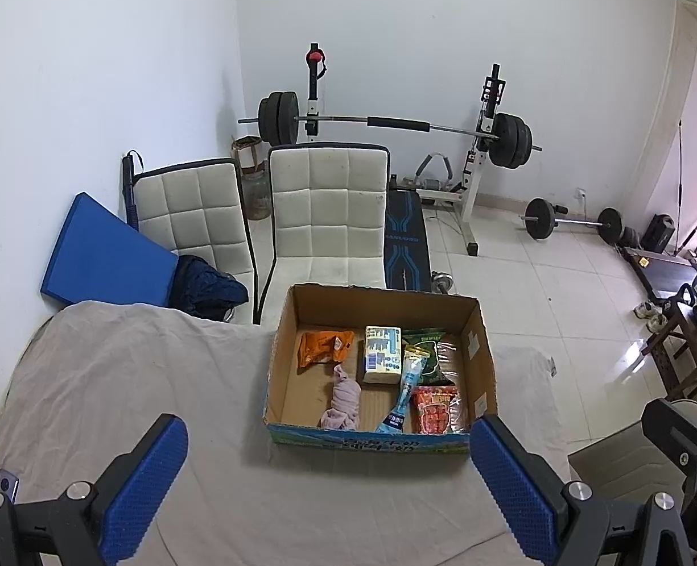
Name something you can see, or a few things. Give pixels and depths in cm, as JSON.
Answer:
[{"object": "cardboard box", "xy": [478, 349], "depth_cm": 53.5}, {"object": "white tiled floor", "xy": [552, 292], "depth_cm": 174.7}, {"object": "barbell rack", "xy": [393, 124], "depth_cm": 165.1}, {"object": "red packet", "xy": [434, 411], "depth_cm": 49.6}, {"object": "green bag", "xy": [430, 352], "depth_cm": 54.7}, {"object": "pale tissue pack", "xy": [382, 355], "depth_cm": 54.8}]

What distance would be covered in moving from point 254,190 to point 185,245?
1.044 meters

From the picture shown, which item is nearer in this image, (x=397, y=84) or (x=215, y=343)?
(x=215, y=343)

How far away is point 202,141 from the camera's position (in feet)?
4.684

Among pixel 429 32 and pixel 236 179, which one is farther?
pixel 429 32

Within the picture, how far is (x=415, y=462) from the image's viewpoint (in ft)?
1.534

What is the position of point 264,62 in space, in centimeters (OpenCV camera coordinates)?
(-45.1, -127.4, 166.5)

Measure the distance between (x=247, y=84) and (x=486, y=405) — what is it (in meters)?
2.034

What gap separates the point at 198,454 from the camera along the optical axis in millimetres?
451

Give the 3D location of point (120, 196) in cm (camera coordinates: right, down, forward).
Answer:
(-69.3, -28.4, 88.9)

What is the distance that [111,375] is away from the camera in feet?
1.716

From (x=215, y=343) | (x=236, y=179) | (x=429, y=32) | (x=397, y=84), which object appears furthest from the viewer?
(x=397, y=84)

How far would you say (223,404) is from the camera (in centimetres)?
51.7

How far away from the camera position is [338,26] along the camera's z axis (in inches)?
59.65

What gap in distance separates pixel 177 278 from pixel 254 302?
0.260 m

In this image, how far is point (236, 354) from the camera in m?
0.587

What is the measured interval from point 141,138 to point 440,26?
5.193ft

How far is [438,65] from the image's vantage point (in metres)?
1.635
